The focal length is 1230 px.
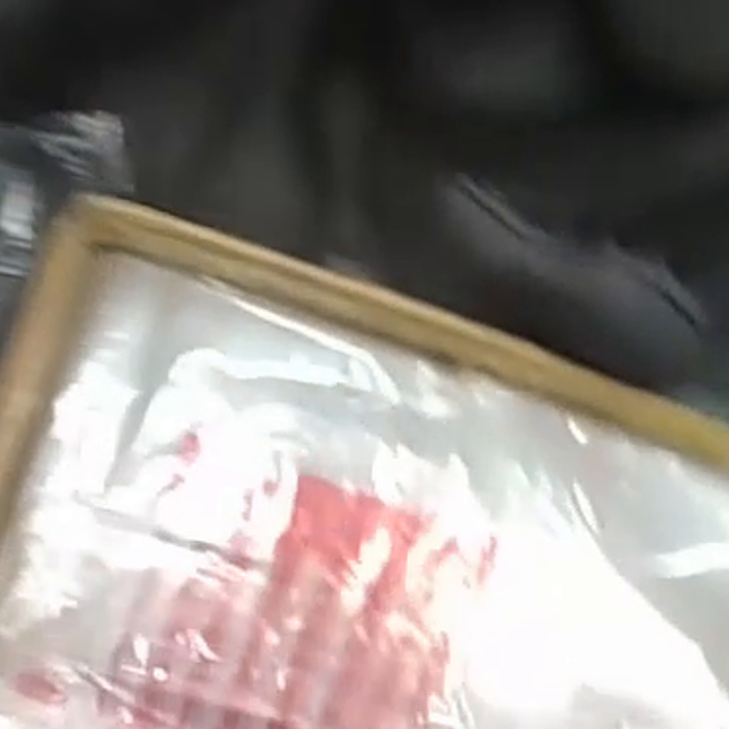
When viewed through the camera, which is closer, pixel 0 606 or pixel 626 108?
pixel 0 606

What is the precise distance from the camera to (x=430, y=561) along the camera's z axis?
2.151 ft

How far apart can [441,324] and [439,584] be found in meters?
0.14

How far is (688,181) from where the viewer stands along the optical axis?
71.0 centimetres

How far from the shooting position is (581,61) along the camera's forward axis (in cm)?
68.7

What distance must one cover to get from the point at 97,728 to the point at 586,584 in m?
0.27

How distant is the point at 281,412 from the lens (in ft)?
2.14

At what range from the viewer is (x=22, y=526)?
632mm

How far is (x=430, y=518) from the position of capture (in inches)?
25.71

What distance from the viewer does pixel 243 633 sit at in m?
0.64

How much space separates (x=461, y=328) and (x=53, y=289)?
204 mm

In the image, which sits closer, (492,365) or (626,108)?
(492,365)

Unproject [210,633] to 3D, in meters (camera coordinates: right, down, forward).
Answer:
(-0.081, 0.142, 0.639)

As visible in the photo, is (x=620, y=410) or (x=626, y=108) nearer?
(x=620, y=410)

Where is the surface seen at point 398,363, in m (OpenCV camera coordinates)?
(0.018, 0.000, 0.645)

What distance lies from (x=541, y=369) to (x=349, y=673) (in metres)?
0.19

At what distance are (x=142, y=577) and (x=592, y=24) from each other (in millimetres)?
379

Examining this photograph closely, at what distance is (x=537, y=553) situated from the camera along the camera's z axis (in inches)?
25.84

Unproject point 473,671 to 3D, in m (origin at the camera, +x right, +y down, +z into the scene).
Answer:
(0.059, 0.168, 0.664)

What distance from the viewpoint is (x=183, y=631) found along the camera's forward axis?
62.7cm
